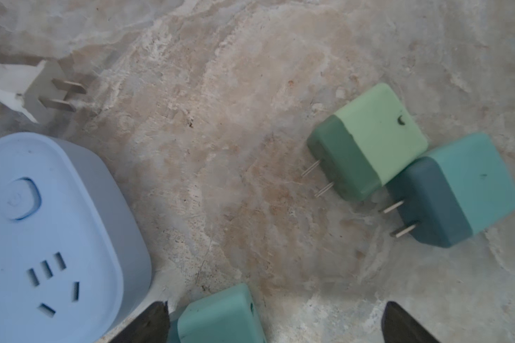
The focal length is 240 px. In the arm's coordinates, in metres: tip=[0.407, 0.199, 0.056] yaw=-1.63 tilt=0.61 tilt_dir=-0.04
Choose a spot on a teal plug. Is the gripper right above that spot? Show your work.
Teal plug: at (222, 333)
Where the gripper would land: (267, 287)
Error right in the image ~ -0.019 m
Error up in the image ~ -0.012 m
Image right, in the arm's axes = (cos(yaw), sin(yaw)) = (cos(-1.63), sin(-1.63)) = (-0.059, -0.998)
Image up, in the arm's axes = (-sin(yaw), cos(yaw)) = (0.998, -0.059)
Move = error right * image right + error up * image up = -0.019 * (-0.059, -0.998) + (-0.012) * (0.998, -0.059) = (-0.011, 0.020) m
Goal = tip + move = (0.407, 0.199) + (-0.011, 0.020) = (0.396, 0.219) m
Distance to move = sqrt((-0.011)**2 + 0.020**2) = 0.023 m
Lined up (within 0.02 m)? 0.023 >= 0.02, so no
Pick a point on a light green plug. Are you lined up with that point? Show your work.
Light green plug: at (374, 137)
Where the gripper would land: (267, 287)
Error right in the image ~ 0.053 m
Error up in the image ~ 0.071 m
Image right, in the arm's axes = (cos(yaw), sin(yaw)) = (cos(-1.63), sin(-1.63)) = (-0.059, -0.998)
Image up, in the arm's axes = (-sin(yaw), cos(yaw)) = (0.998, -0.059)
Move = error right * image right + error up * image up = 0.053 * (-0.059, -0.998) + 0.071 * (0.998, -0.059) = (0.068, -0.057) m
Goal = tip + move = (0.407, 0.199) + (0.068, -0.057) = (0.475, 0.142) m
Distance to move = sqrt(0.068**2 + (-0.057)**2) = 0.089 m
Lined up (within 0.02 m)? 0.089 >= 0.02, so no
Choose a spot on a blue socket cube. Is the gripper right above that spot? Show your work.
Blue socket cube: at (28, 246)
Where the gripper would land: (267, 287)
Error right in the image ~ -0.104 m
Error up in the image ~ 0.026 m
Image right, in the arm's axes = (cos(yaw), sin(yaw)) = (cos(-1.63), sin(-1.63)) = (-0.059, -0.998)
Image up, in the arm's axes = (-sin(yaw), cos(yaw)) = (0.998, -0.059)
Move = error right * image right + error up * image up = -0.104 * (-0.059, -0.998) + 0.026 * (0.998, -0.059) = (0.032, 0.102) m
Goal = tip + move = (0.407, 0.199) + (0.032, 0.102) = (0.439, 0.301) m
Distance to move = sqrt(0.032**2 + 0.102**2) = 0.107 m
Lined up (within 0.02 m)? 0.107 >= 0.02, so no
